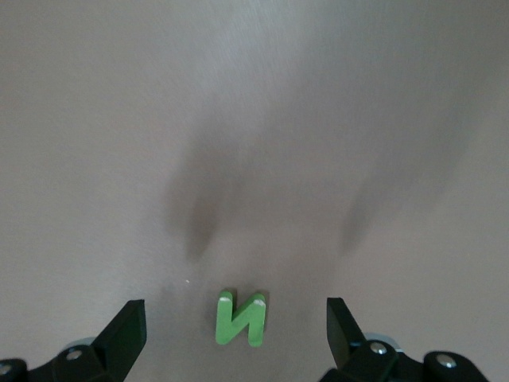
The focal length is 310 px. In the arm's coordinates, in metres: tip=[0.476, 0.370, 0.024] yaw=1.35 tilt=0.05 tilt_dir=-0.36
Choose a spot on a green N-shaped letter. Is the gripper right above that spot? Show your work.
Green N-shaped letter: at (239, 317)
Going straight down, the gripper lands at: (238, 278)
Error right in the image ≈ 0.000 m
Error up in the image ≈ -0.023 m
Image right, in the arm's axes = (cos(yaw), sin(yaw)) = (cos(1.35), sin(1.35)) = (0.219, 0.976)
Image up, in the arm's axes = (-sin(yaw), cos(yaw)) = (-0.976, 0.219)
Move = error right × image right + error up × image up = 0.000 × (0.219, 0.976) + (-0.023) × (-0.976, 0.219) = (0.022, -0.005) m
Goal = tip + move = (0.476, 0.370) + (0.022, -0.005) = (0.498, 0.365) m
Distance to move = √(0.022² + (-0.005)²) = 0.023 m
Lined up (within 0.02 m)? 0.023 ≥ 0.02, so no
